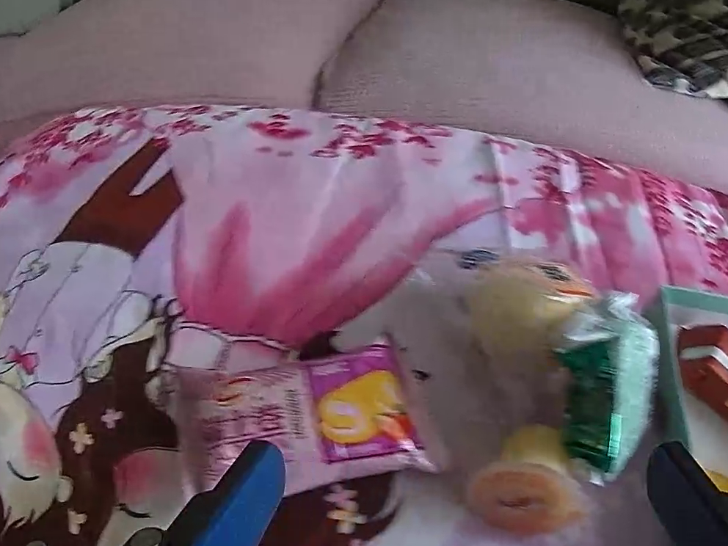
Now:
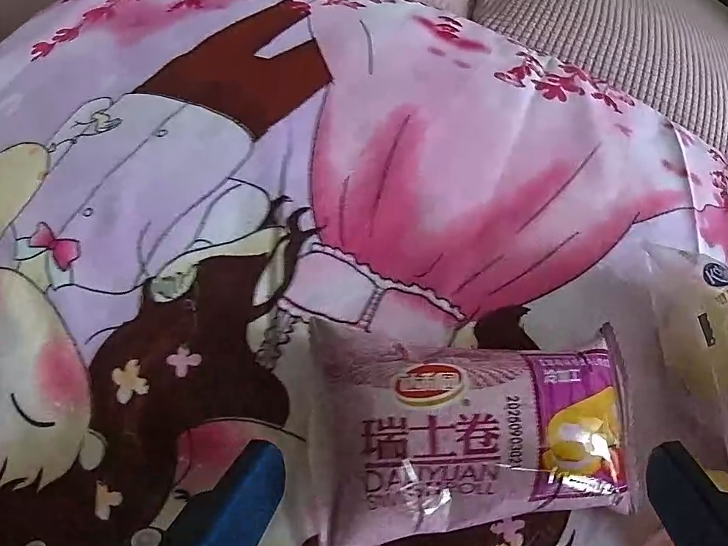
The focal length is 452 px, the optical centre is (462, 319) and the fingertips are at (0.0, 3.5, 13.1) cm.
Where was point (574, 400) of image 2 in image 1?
[340, 384]
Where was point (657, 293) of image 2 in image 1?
[452, 288]
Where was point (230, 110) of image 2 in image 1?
[117, 242]
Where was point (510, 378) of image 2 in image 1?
[289, 377]
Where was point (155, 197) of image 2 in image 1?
[78, 314]
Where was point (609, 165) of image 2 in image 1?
[411, 198]
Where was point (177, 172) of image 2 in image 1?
[90, 294]
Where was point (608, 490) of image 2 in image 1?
[396, 450]
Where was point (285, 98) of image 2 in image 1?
[153, 223]
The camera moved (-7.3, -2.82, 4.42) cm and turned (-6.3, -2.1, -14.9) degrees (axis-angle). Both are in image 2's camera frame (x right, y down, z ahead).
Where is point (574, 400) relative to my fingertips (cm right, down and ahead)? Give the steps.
In image 1: (340, 384)
Lens distortion: small
Without the rotation = (340, 384) rotated by (6.3, 2.1, 14.9) degrees = (352, 303)
Disparity in x = 352 - 574 = -222 px
Pixels from centre = 352 - 462 = -110 px
Depth = (focal length * move right - pixels from centre * move ahead) / disparity = (452 * (-7.3) - (-110) * 4.42) / (-222) = (-3299.6 - (-486.2)) / (-222) = -2813.4 / (-222) = 12.7 cm
Right of the camera ~ 3.3 cm
Down from the camera ~ 2.4 cm
From the fingertips = (right, down, depth) - fingertips = (3.3, 2.4, 12.7) - (0.0, 3.5, 13.1) = (3.3, -1.1, -0.4) cm
Between the fingers? maybe
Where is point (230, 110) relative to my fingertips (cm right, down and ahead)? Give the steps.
In image 1: (117, 242)
Lens distortion: too large to triangulate
Depth by eye ~ 15.5 cm
Right of the camera ~ -9.6 cm
Down from the camera ~ -8.7 cm
From the fingertips = (right, down, depth) - fingertips = (-9.6, -8.7, 15.5) - (0.0, 3.5, 13.1) = (-9.6, -12.2, 2.4) cm
Between the fingers? no
